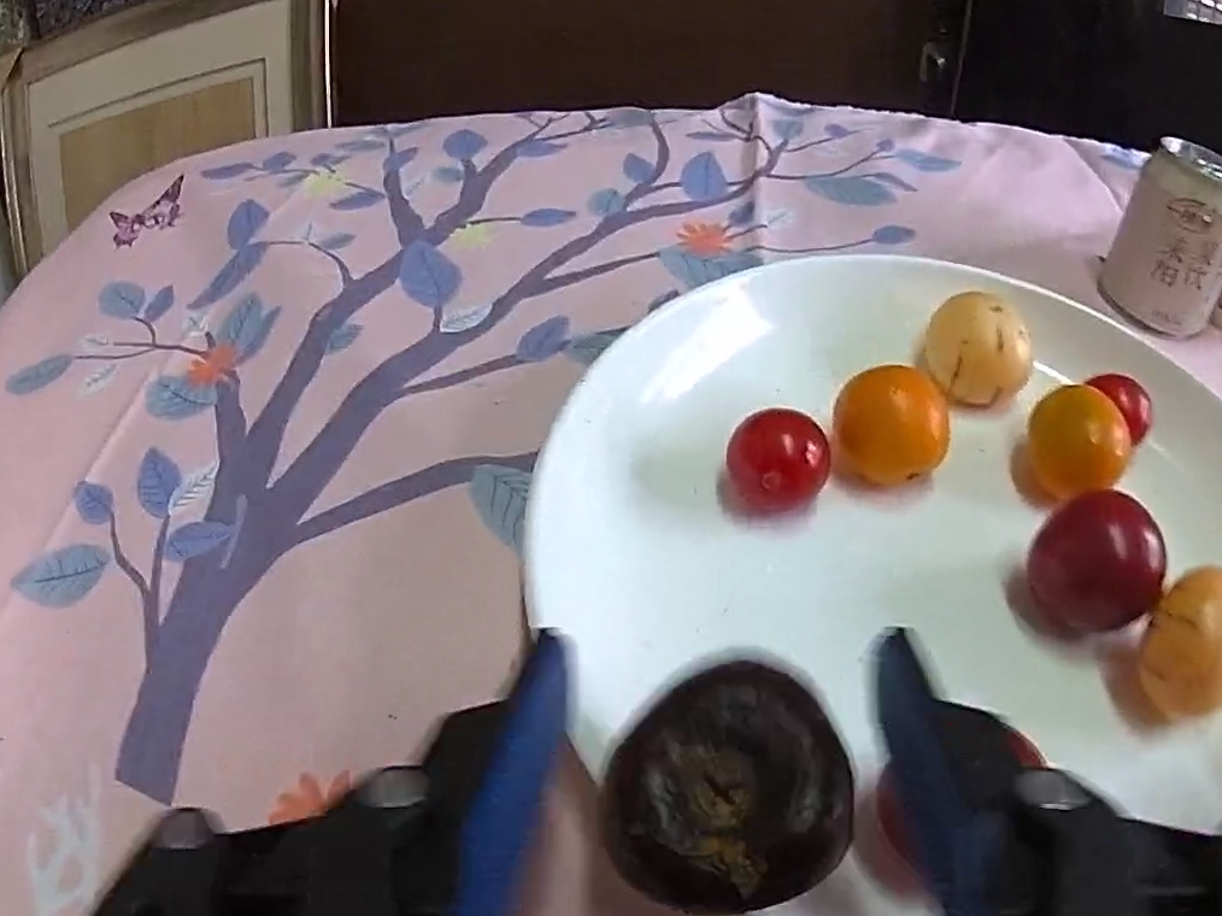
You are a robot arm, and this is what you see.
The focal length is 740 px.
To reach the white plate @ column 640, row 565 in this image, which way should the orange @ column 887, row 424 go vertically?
down
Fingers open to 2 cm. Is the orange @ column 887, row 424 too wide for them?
Yes.
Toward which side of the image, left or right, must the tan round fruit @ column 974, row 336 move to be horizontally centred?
left
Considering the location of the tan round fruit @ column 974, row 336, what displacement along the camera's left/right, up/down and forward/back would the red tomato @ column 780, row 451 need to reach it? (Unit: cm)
7.2 right, 4.1 up, 4.0 forward
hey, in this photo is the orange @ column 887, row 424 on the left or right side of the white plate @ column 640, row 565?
right
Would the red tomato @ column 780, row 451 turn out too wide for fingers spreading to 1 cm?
Yes.
